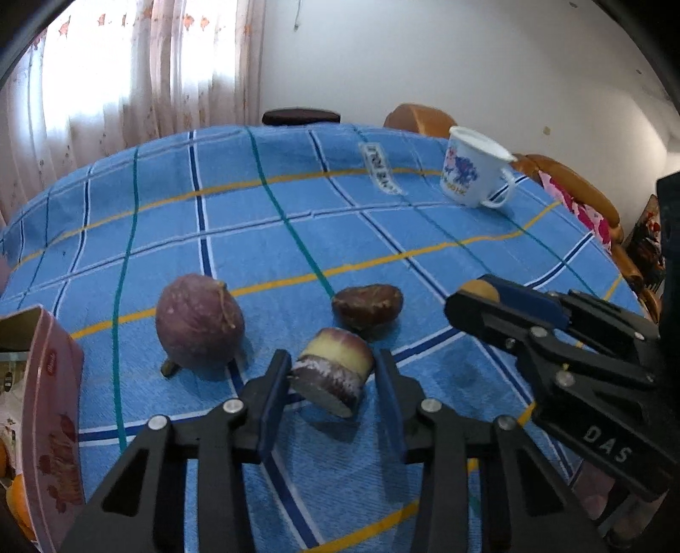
[request] Would you say the spot at column 186, row 233 sits under 15 centimetres away from the camera? (yes/no)
[reply] No.
[request] For this image, is the camera closer to the dark brown nut-like fruit at column 367, row 306 or not, when compared with the spot at column 460, row 92? (yes/no)
[reply] Yes.
[request] Is the round purple fruit at column 199, row 320 set back farther from the camera than the spot at column 302, row 260? (yes/no)
[reply] No.
[request] The spot at column 161, row 266 is how far from the camera?
[reply] 17.5 centimetres.
